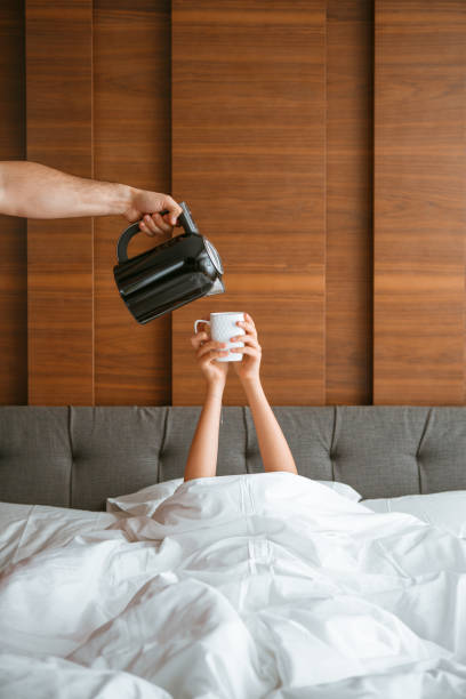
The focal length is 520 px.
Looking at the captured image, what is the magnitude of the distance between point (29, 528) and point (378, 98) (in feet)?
5.70

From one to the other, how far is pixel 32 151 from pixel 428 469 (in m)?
1.72

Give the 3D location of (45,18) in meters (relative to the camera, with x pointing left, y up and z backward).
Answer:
(0.65, 1.15, -1.81)

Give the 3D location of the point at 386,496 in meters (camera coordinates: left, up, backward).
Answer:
(-0.48, -0.46, -1.64)

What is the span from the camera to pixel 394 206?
1807 millimetres

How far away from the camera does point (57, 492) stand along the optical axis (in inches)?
65.0

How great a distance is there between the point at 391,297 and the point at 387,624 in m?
1.28

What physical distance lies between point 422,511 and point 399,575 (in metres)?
0.50

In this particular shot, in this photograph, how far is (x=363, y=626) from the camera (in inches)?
27.2

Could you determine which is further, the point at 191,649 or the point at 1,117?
the point at 1,117

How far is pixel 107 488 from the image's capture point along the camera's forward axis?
5.40 ft

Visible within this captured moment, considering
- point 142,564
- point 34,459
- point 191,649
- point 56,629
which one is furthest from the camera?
point 34,459

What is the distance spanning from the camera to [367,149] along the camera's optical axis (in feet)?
6.10

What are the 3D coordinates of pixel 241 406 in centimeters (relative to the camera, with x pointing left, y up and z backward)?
(-3, -20, -181)

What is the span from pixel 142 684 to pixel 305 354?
1.36 m

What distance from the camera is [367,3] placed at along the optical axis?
1.86m

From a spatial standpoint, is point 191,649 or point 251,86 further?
point 251,86

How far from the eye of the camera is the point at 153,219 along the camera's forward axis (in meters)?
1.17

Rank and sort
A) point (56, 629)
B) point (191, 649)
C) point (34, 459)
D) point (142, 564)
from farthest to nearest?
point (34, 459)
point (142, 564)
point (56, 629)
point (191, 649)

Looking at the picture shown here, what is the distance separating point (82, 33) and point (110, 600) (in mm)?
1813

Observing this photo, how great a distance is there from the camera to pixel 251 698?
0.62 m

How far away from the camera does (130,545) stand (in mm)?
1015

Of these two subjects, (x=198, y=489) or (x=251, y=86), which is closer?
(x=198, y=489)
